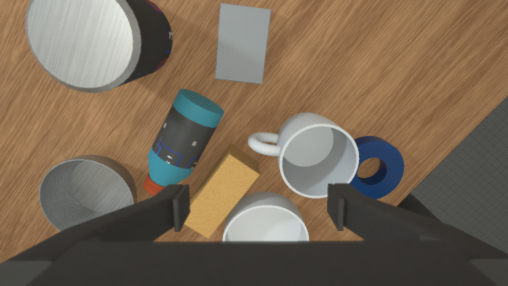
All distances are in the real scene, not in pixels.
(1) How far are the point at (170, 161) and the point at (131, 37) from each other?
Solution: 0.13 metres
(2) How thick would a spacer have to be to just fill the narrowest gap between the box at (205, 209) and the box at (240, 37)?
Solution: 0.07 metres
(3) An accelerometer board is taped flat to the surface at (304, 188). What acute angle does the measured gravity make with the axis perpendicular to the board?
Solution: 89 deg
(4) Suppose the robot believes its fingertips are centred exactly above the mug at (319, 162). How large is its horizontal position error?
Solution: 0.07 metres
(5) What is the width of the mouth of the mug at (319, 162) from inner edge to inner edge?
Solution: 0.07 metres
